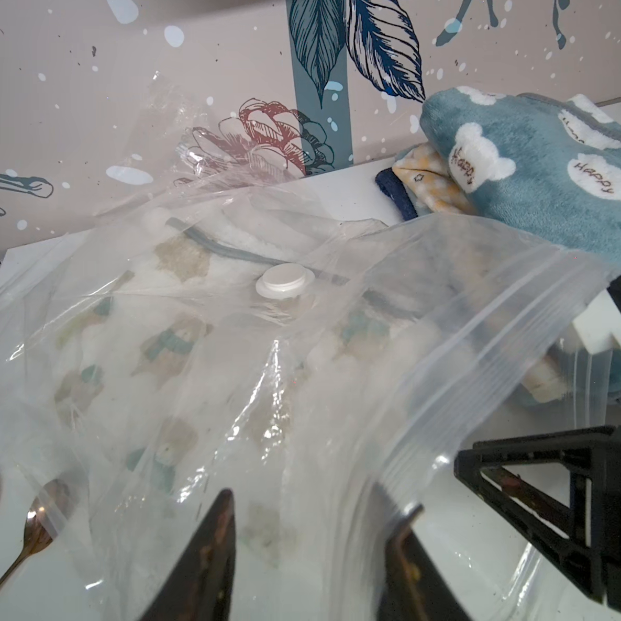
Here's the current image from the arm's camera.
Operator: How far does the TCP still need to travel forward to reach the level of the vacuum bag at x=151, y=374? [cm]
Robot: The fingertips would draw level with the vacuum bag at x=151, y=374 after a forward move of 21.8 cm.
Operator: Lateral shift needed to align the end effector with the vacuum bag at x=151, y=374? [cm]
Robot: The left/right displacement of the vacuum bag at x=151, y=374 relative to the tool tip is 14.5 cm left.
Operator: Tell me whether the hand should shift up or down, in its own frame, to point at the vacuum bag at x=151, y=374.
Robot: For pointing at the vacuum bag at x=151, y=374, the required vertical shift in the tool frame is down.
